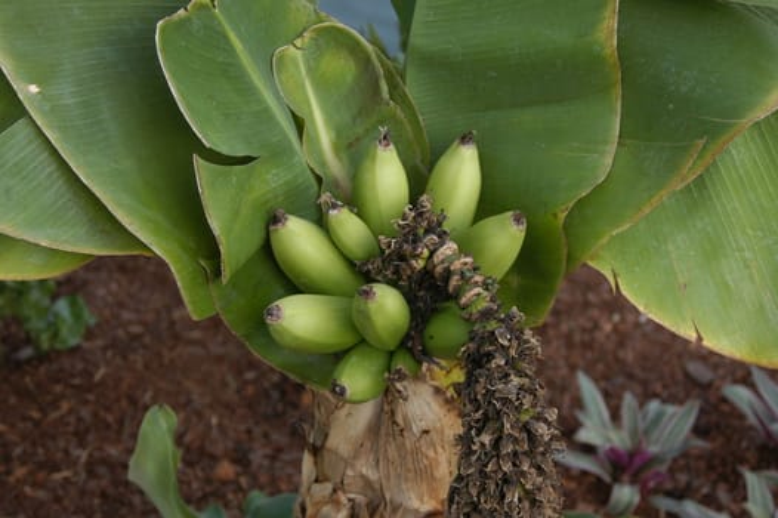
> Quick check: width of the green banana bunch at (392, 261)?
To fit around the green banana bunch at (392, 261), the fingers should spread 0.23 m.
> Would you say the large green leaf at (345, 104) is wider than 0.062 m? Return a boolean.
True
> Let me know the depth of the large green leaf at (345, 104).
The depth of the large green leaf at (345, 104) is 1.34 m.
